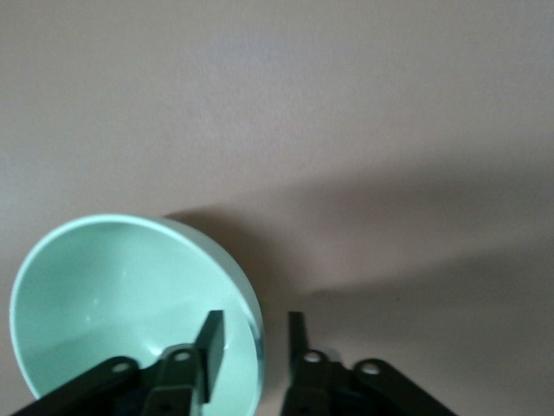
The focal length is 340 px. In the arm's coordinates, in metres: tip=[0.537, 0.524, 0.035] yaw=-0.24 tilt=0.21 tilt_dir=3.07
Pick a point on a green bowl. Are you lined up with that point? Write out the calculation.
Green bowl: pixel (112, 285)
Going straight down, the gripper lands at: (257, 331)
Error right in the picture ≈ -0.096 m
Error up in the picture ≈ 0.009 m
Picture right, in the arm's axes = (cos(yaw), sin(yaw)) = (cos(-0.24), sin(-0.24)) = (0.971, -0.238)
Picture up, in the arm's axes = (-sin(yaw), cos(yaw)) = (0.238, 0.971)
Move = error right × picture right + error up × picture up = -0.096 × (0.971, -0.238) + 0.009 × (0.238, 0.971) = (-0.091, 0.032) m
Target = tip + move = (0.537, 0.524) + (-0.091, 0.032) = (0.446, 0.556) m
Length of the move = √((-0.091)² + 0.032²) = 0.096 m
Lined up (within 0.02 m)? 0.096 ≥ 0.02, so no
